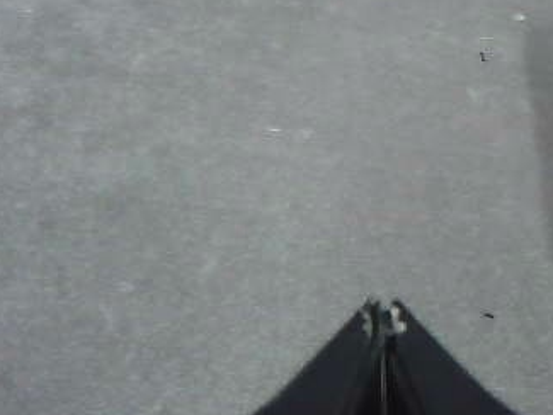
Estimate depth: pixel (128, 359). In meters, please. The depth is 0.283 meters.
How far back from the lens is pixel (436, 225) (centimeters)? That's 34.4 centimeters.
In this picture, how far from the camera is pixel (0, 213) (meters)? Around 0.349 meters.
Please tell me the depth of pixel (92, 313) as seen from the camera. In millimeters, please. Pixel (92, 313) sits about 301 millimeters away.
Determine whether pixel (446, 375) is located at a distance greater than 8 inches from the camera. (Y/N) N.
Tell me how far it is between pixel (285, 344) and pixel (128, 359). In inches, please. About 2.1 inches, straight-line.
